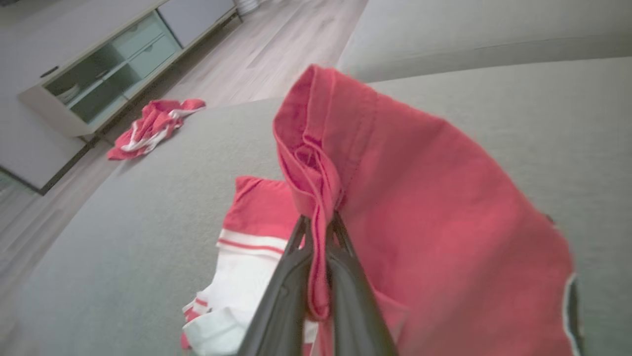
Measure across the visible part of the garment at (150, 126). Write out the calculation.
Real size ≈ 19.1 cm
Edges: (111, 159), (179, 103)
Apparent size = √((179 - 111)² + (159 - 103)²) = 88 px
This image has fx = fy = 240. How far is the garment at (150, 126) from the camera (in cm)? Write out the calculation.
Depth = focal length · real size / apparent size = 240 · 19.1 / 88 = 52.1 cm
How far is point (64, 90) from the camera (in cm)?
154.9
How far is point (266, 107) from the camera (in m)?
0.430
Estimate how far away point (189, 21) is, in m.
2.062
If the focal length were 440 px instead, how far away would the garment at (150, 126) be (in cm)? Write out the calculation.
Depth = focal length · real size / apparent size = 440 · 19.1 / 88 = 95.5 cm
